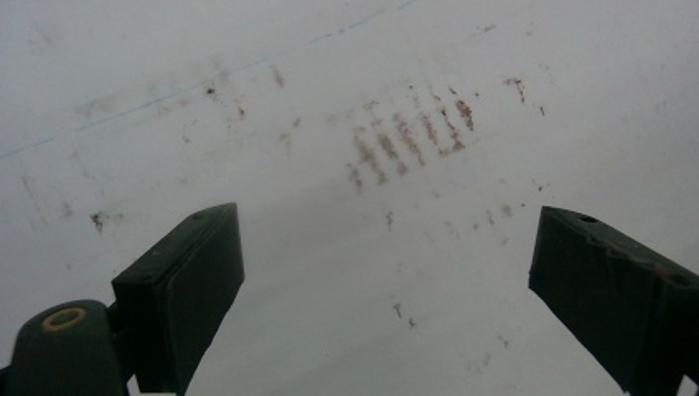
Input: Tell me the distance from the viewpoint to pixel 98,99. Answer in a sentence.
Output: In this image, the depth of pixel 98,99 is roughly 15.7 cm.
Input: Tell me the distance from the viewpoint to pixel 353,84. Answer in a sentence.
Output: In this image, the depth of pixel 353,84 is roughly 17.4 cm.
Input: Tell me the distance from the viewpoint to pixel 332,33. Answer in a sentence.
Output: In this image, the depth of pixel 332,33 is roughly 17.3 cm.
Input: Tell me the distance from the viewpoint to pixel 281,113. Answer in a sentence.
Output: In this image, the depth of pixel 281,113 is roughly 16.9 cm.
